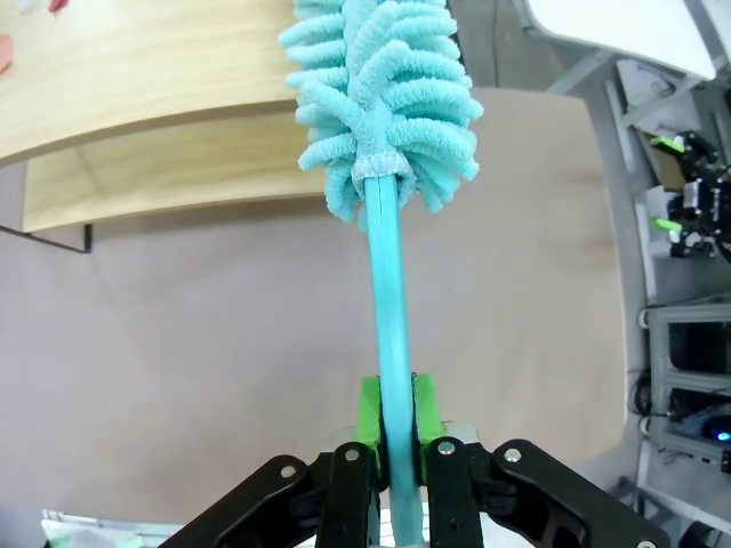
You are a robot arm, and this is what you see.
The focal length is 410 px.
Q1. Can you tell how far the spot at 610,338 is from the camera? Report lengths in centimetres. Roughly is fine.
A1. 60 centimetres

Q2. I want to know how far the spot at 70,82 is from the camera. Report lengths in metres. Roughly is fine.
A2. 0.18 metres

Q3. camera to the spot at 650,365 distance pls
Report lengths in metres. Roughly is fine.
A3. 1.64 metres

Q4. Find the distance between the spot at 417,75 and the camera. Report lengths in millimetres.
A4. 115 millimetres

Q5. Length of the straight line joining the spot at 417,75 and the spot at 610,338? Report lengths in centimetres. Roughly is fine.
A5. 63 centimetres

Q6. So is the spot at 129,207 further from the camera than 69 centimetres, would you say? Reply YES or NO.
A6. NO

